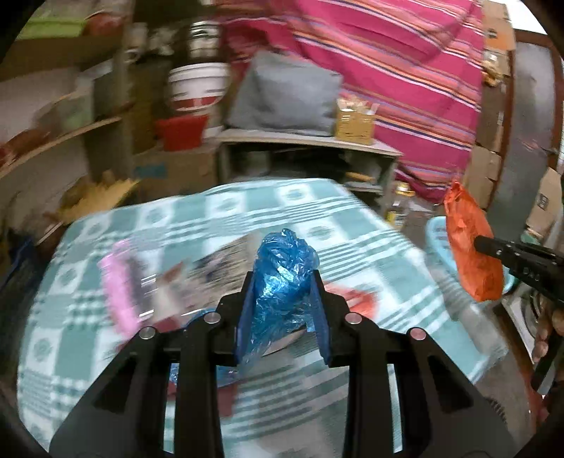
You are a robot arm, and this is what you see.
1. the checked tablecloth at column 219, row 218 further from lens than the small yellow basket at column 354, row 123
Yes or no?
no
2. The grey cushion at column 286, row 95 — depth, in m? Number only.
0.778
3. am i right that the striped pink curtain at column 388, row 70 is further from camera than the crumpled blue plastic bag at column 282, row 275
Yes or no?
yes
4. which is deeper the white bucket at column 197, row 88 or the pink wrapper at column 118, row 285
white bucket
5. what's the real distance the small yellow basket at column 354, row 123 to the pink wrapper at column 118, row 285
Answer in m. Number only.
0.901
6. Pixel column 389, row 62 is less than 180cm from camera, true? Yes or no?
yes
